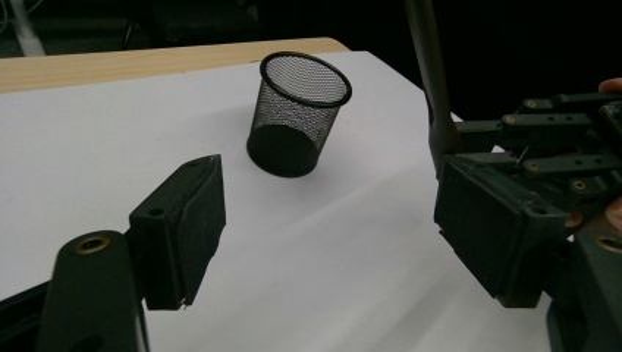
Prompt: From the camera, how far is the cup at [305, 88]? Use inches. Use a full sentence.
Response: Looking through the camera, the cup at [305, 88] is about 13.7in away.

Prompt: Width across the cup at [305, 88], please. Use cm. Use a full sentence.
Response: The cup at [305, 88] is approximately 7.6cm in width.

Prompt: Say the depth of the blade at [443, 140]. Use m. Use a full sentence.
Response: The distance between the lens and the blade at [443, 140] is 0.180m.

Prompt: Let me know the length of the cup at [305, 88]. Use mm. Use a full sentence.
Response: Lengthwise, the cup at [305, 88] comes in at around 128mm.

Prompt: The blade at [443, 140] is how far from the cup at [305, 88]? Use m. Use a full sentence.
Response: Going straight from the cup at [305, 88] to the blade at [443, 140] covers 0.202m.

